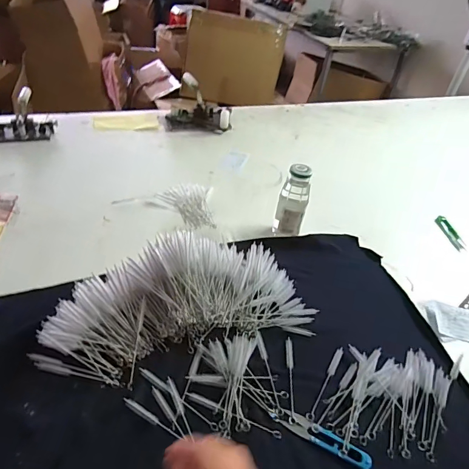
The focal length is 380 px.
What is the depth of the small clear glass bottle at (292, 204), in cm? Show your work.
Edges: (301, 163), (286, 236)
Real span ≈ 15.5 cm
Span in pixels = √((301 − 286)² + (236 − 163)²) = 75 px
Distance = focal length × real span ÷ span in pixels = 380 × 15.5 ÷ 75 = 78.5 cm
